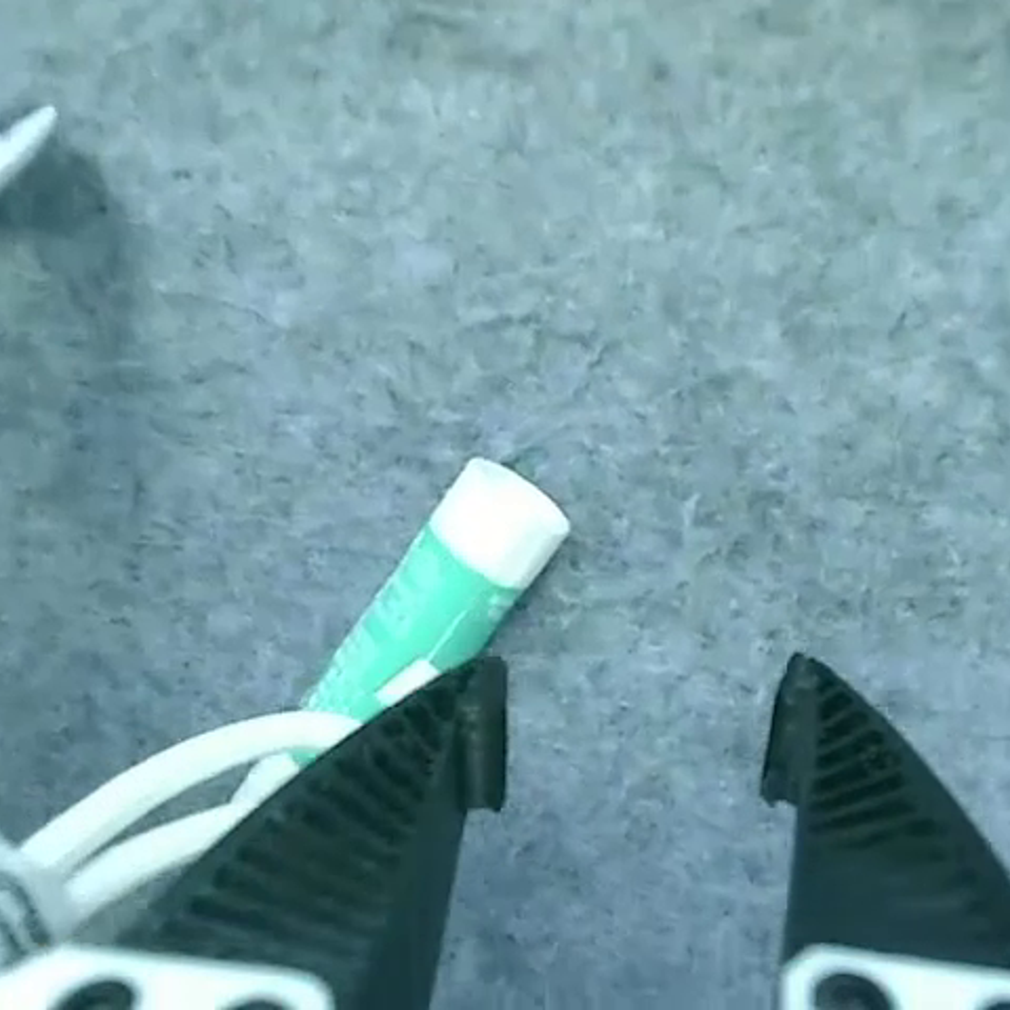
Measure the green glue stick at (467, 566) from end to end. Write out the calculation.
True size ≈ 4.8 cm
Endpoints: (355, 721), (529, 483)
Size in the image = sqrt((529 - 355)^2 + (721 - 483)^2) = 295 px
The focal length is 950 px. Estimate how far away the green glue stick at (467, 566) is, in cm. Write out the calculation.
Distance from the camera = focal length * true size / size in the image = 950 * 4.8 / 295 = 15.5 cm
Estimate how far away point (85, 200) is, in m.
0.17
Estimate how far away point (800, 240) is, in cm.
15.0
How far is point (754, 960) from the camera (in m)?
0.17
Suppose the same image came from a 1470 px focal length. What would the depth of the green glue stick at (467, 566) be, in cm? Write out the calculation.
Distance from the camera = focal length * true size / size in the image = 1470 * 4.8 / 295 = 23.9 cm
